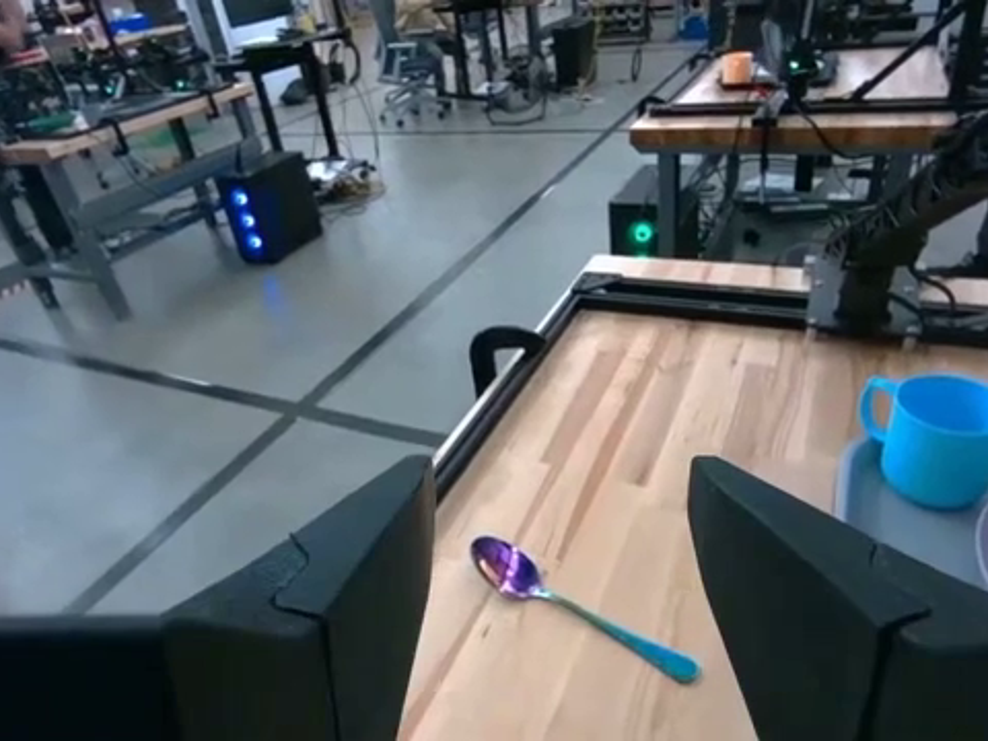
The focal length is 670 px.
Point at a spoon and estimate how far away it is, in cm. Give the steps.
Position in the image: (509, 569)
Edge pixels: (472, 547), (684, 682)
Size in pixels = √((684 − 472)² + (682 − 547)²) = 251 px
Actual size ≈ 19.7 cm
Distance from the camera = focal length × actual size / size in pixels = 670 × 19.7 / 251 = 52.6 cm
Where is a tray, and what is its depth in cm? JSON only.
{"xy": [921, 532], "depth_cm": 55.6}
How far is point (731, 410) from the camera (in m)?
0.730
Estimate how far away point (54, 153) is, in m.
2.639
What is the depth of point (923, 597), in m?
0.063
